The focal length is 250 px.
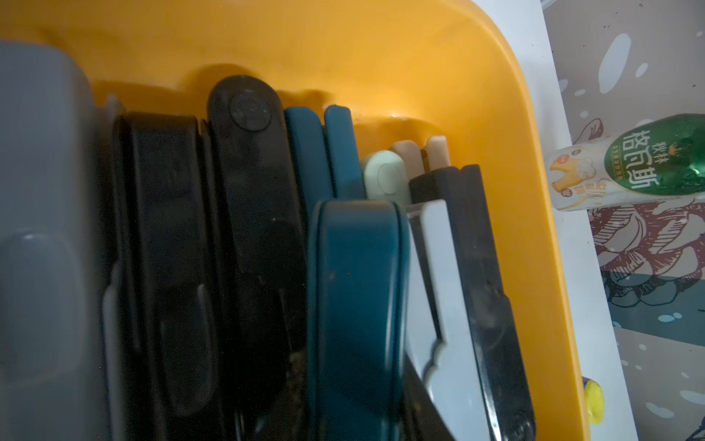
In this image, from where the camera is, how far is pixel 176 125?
85 millimetres

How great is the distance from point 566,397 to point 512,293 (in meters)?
0.05

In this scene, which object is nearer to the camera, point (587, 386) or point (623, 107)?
point (587, 386)

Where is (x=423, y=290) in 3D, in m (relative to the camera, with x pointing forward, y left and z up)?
(0.105, -0.031, -0.030)

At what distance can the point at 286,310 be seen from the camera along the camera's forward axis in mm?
99

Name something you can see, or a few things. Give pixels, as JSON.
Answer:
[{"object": "pruning pliers", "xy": [354, 305]}]

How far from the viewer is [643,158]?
0.670ft

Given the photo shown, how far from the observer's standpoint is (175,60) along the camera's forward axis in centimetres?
10.0

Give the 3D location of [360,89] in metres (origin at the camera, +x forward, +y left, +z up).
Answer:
(0.145, -0.005, 0.069)

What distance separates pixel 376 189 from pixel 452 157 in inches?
2.77

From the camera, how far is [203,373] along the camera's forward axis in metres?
0.08

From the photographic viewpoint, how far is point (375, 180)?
0.422ft

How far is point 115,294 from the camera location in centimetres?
7.2

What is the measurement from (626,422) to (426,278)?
1.523 feet

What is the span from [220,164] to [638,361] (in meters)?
0.61

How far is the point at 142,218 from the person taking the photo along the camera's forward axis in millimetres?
76

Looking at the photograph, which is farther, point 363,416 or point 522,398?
point 522,398

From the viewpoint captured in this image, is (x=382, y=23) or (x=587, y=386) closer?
(x=382, y=23)
